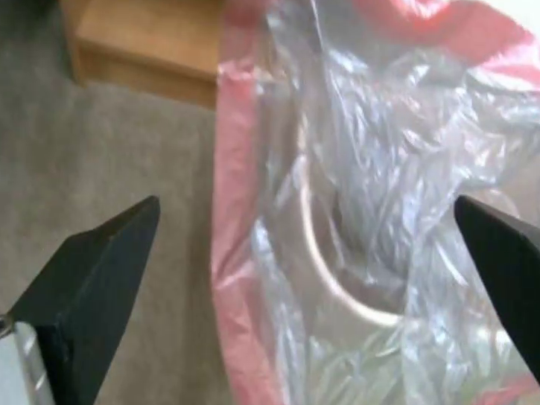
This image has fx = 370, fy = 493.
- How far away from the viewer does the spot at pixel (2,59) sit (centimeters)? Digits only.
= 52.1
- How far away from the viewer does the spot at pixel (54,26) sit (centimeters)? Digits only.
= 56.6
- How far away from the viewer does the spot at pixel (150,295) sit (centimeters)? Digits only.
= 45.2
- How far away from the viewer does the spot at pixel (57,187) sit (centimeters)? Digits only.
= 47.3
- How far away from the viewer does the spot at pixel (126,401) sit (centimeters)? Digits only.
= 40.3
